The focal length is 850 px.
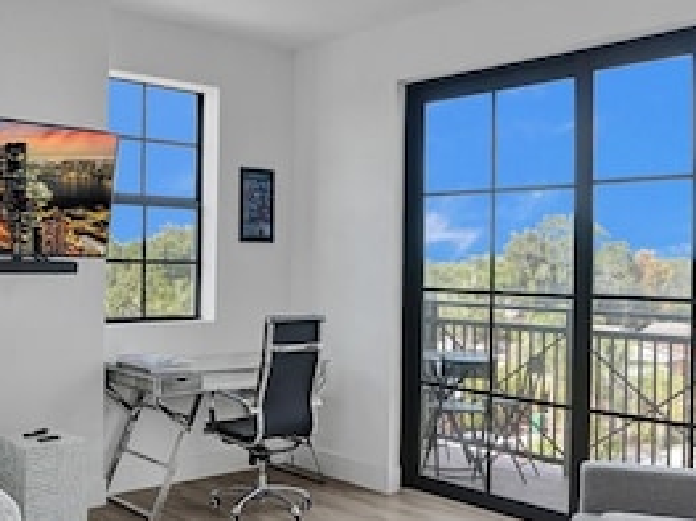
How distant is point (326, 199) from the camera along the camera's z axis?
5477mm

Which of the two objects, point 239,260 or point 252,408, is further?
point 239,260

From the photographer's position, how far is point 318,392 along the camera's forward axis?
5197mm

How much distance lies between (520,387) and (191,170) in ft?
7.51

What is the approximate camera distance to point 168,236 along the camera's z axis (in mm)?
5100

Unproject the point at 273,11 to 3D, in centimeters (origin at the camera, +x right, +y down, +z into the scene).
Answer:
(-44, -141, 482)

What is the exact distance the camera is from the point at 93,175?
4206 millimetres

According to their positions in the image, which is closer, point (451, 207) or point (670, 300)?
point (670, 300)

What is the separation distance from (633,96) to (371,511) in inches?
97.2

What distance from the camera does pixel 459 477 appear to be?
498 cm

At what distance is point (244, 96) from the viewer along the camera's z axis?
212 inches

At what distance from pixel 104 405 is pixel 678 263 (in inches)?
116

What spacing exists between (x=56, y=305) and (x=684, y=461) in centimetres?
305

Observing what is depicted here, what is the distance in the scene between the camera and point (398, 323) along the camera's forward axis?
5.13 metres

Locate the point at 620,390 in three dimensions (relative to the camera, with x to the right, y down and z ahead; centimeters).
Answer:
(125, 62, 437)

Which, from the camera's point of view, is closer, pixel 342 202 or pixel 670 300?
pixel 670 300

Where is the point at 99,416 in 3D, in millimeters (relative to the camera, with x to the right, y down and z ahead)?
(-1340, 841, 4386)

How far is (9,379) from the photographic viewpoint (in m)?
4.02

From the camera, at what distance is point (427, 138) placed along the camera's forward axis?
5165 mm

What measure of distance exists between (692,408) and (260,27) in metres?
3.06

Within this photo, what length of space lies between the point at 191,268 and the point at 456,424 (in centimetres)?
181
